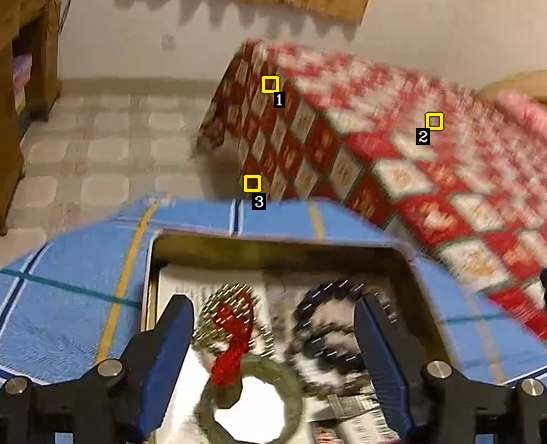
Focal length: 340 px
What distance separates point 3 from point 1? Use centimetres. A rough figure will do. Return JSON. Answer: {"estimate_cm": 31}
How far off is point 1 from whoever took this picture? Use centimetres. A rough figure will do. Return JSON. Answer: {"estimate_cm": 91}
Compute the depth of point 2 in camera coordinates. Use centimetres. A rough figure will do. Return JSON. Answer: {"estimate_cm": 87}
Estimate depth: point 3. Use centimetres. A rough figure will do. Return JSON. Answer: {"estimate_cm": 105}
